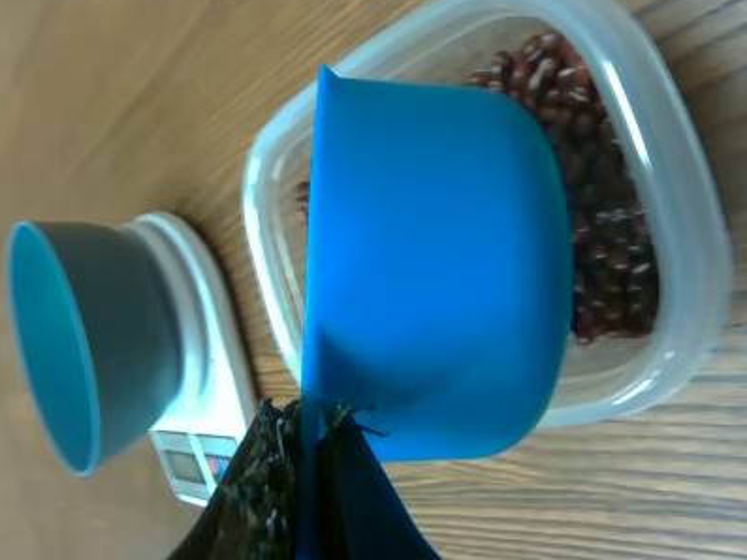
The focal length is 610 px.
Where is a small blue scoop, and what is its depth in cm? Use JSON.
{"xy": [441, 232], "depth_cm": 10.8}
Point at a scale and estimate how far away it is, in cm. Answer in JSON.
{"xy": [198, 431], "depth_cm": 43.1}
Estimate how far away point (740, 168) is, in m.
0.177
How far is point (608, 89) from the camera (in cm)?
13.1
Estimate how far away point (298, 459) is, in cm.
7.5
